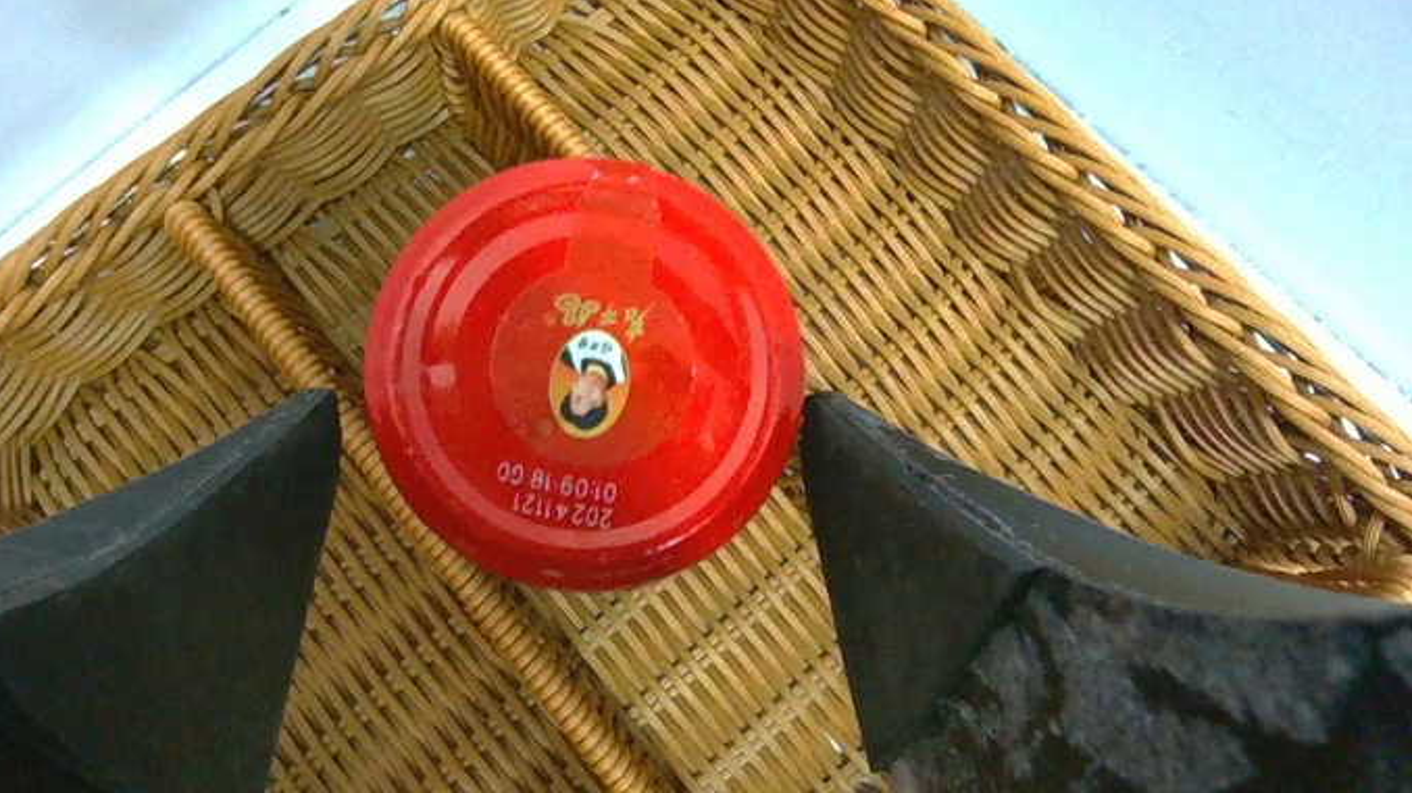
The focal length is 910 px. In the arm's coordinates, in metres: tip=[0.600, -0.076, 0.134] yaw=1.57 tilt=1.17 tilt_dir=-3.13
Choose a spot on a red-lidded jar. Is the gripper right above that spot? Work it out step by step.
Red-lidded jar: at (584, 373)
Going straight down, the gripper lands at: (567, 408)
Error right in the image ≈ 0.003 m
Error up in the image ≈ 0.001 m
Image right, in the arm's axes = (cos(yaw), sin(yaw)) = (cos(1.57), sin(1.57)) = (0.001, 1.000)
Image up, in the arm's axes = (-sin(yaw), cos(yaw)) = (-1.000, 0.001)
Move = error right × image right + error up × image up = 0.003 × (0.001, 1.000) + 0.001 × (-1.000, 0.001) = (-0.001, 0.003) m
New position = tip + move = (0.600, -0.076) + (-0.001, 0.003) = (0.599, -0.073) m
Length of the move = √((-0.001)² + 0.003²) = 0.003 m
Lined up (within 0.02 m)? 0.003 < 0.02, so yes
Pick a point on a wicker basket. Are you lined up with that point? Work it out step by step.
Wicker basket: at (954, 188)
Going straight down, the gripper lands at: (567, 408)
Error right in the image ≈ 0.112 m
Error up in the image ≈ 0.084 m
Image right, in the arm's axes = (cos(yaw), sin(yaw)) = (cos(1.57), sin(1.57)) = (0.001, 1.000)
Image up, in the arm's axes = (-sin(yaw), cos(yaw)) = (-1.000, 0.001)
Move = error right × image right + error up × image up = 0.112 × (0.001, 1.000) + 0.084 × (-1.000, 0.001) = (-0.084, 0.112) m
New position = tip + move = (0.600, -0.076) + (-0.084, 0.112) = (0.516, 0.036) m
Length of the move = √((-0.084)² + 0.112²) = 0.140 m
Lined up (within 0.02 m)? 0.140 ≥ 0.02, so no
